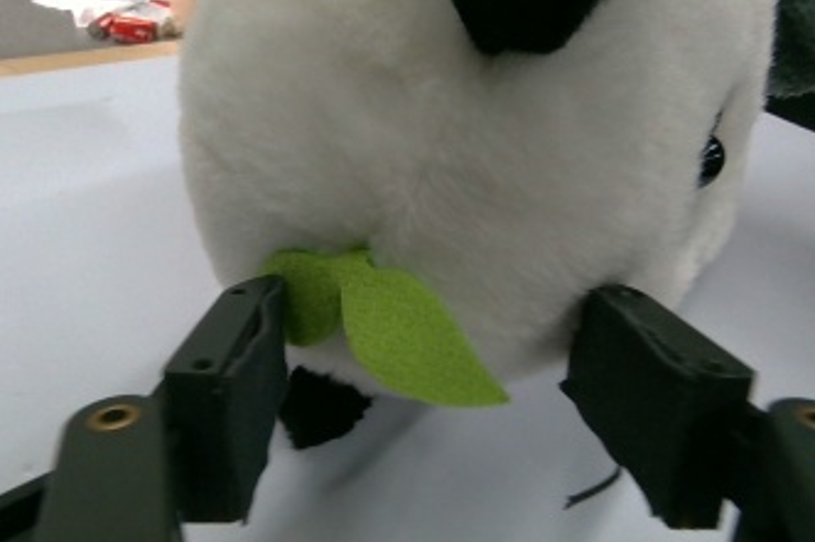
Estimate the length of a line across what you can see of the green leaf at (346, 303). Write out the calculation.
Physical span: about 5.1 cm
Edge pixels: (264, 265), (490, 372)
Span in pixels = sqrt((490 - 264)^2 + (372 - 265)^2) = 250 px
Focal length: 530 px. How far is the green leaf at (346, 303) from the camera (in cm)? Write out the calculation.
Distance from the camera = focal length * physical span / span in pixels = 530 * 5.1 / 250 = 10.8 cm
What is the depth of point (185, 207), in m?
0.198
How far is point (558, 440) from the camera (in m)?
0.155
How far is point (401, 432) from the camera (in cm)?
14.6
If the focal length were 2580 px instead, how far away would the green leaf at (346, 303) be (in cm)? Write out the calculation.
Distance from the camera = focal length * physical span / span in pixels = 2580 * 5.1 / 250 = 52.6 cm
